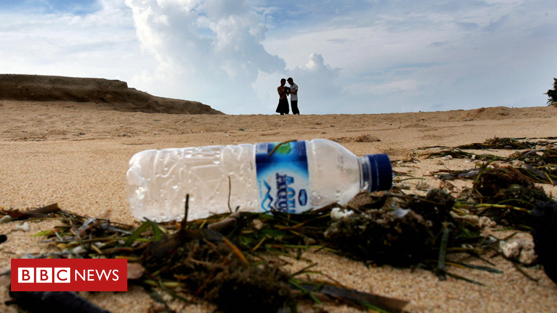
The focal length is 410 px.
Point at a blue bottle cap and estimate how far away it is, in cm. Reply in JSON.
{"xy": [379, 173], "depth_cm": 33.6}
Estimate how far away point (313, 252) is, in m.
0.304
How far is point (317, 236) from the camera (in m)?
0.317
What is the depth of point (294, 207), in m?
0.351
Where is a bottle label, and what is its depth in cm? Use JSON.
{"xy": [283, 176], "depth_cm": 34.7}
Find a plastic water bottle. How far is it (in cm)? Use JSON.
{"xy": [250, 179], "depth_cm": 38.8}
